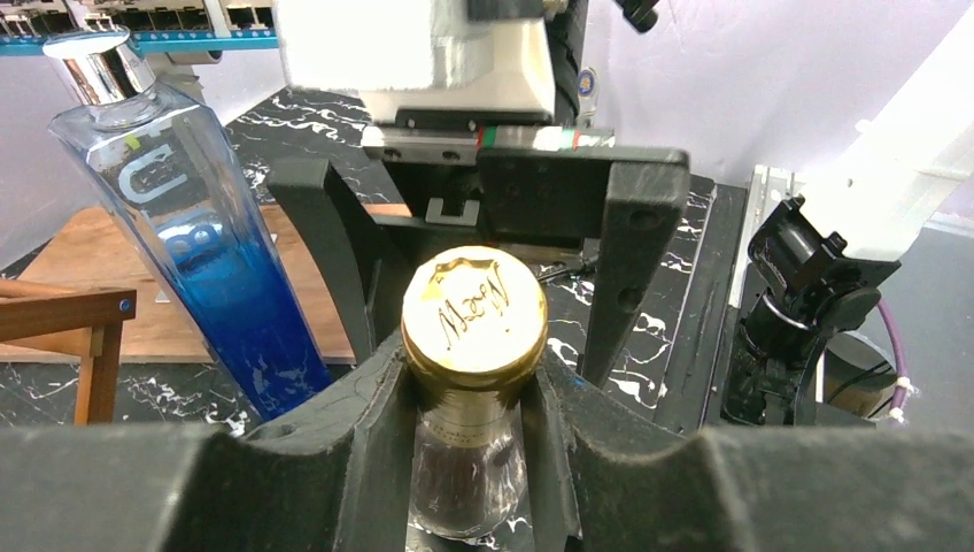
Identify whichever of the bottle @ 147,140 and the wooden board @ 90,259 lies farther from the camera. Tell me briefly. The wooden board, I'd say.
Give me the width of the gold foil cap @ 474,305, please. Answer in mm. Tell me briefly. 29 millimetres wide.
I want to know how far the gold foil cap @ 474,305 is from the camera. Answer in mm. Tell me briefly. Roughly 100 millimetres.
